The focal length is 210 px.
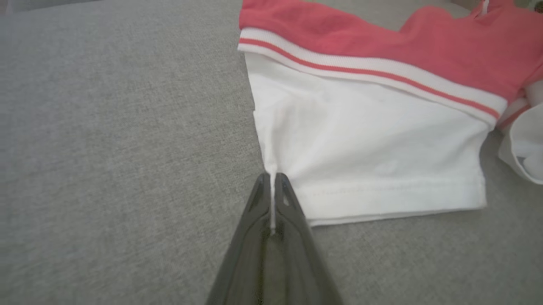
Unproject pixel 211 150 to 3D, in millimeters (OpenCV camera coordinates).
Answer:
(-30, -6, 104)

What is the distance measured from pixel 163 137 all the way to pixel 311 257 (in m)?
0.088

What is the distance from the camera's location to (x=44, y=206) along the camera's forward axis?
3.12 inches

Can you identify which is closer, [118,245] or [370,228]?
[118,245]

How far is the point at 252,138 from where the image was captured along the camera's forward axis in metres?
0.111

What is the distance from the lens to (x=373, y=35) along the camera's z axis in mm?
132

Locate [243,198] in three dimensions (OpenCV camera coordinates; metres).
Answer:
(-0.013, 0.017, 0.094)

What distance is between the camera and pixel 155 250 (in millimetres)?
79

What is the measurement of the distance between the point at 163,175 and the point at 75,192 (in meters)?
0.035

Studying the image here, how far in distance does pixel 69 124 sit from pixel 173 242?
0.083 m

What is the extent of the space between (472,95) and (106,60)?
0.224 meters

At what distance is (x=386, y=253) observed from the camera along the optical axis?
0.093 metres

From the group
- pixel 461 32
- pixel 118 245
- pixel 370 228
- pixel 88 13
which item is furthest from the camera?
pixel 88 13

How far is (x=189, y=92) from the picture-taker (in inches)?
4.79

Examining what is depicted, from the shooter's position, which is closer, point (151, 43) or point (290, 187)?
point (290, 187)

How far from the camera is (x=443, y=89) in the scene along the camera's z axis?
0.394ft

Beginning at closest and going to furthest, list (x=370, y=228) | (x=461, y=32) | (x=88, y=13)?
(x=370, y=228) < (x=461, y=32) < (x=88, y=13)

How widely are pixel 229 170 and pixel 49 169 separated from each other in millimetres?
79

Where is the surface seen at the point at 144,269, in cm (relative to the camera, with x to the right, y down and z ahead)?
(-4.7, 4.0, 7.5)

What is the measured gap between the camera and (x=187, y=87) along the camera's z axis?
123 millimetres

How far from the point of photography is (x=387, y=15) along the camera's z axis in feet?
0.792

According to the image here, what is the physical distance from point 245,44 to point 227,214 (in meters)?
0.102

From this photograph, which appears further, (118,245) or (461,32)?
(461,32)
